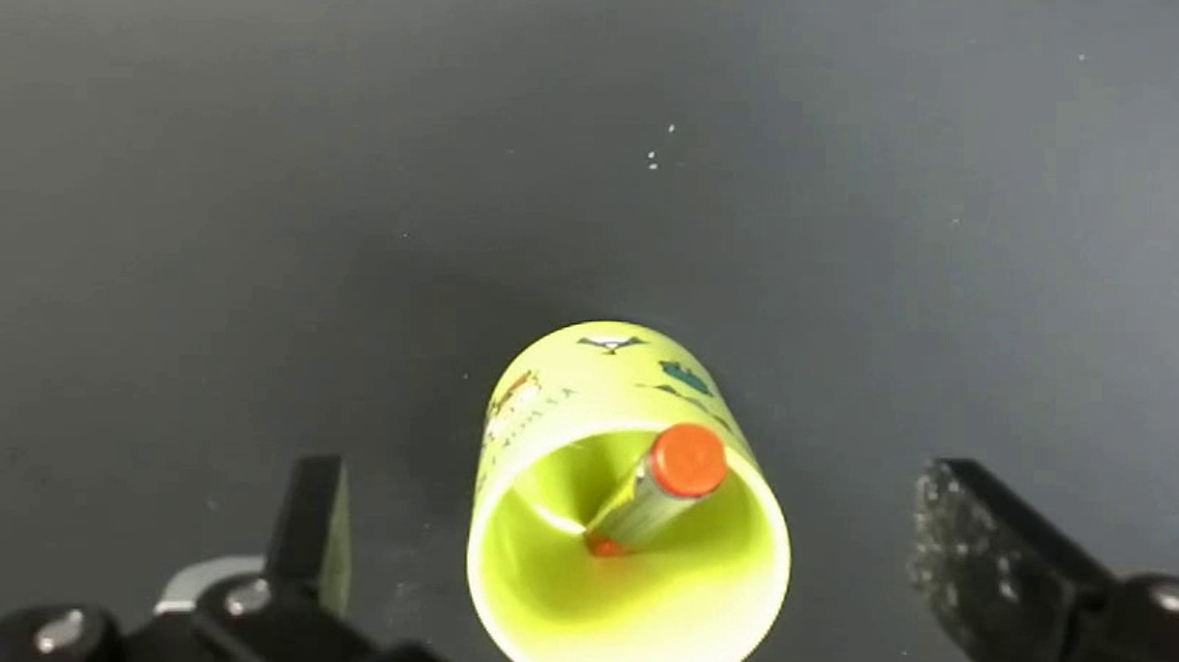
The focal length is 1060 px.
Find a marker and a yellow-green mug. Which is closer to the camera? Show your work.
Marker: at (680, 472), depth ~ 25.6 cm
Yellow-green mug: at (628, 628), depth ~ 32.8 cm
Comparison: 25.6 < 32.8
Closer: marker
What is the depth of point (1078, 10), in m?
0.32
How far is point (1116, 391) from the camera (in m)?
0.36
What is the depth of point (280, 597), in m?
0.12
